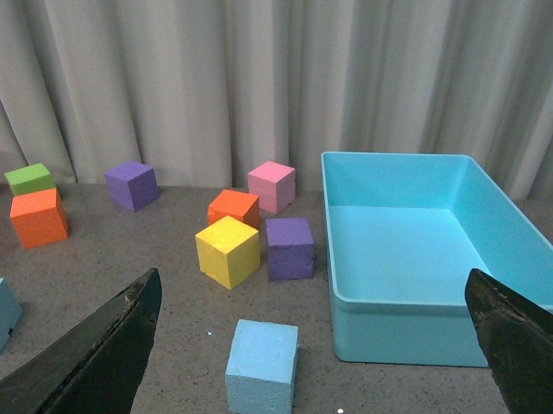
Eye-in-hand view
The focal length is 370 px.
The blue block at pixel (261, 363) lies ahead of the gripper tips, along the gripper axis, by 131 mm.
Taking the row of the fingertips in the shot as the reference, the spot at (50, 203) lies above it.
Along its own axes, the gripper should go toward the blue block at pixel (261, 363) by 21 mm to the left and 220 mm down.
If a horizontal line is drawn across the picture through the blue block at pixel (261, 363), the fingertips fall above it.
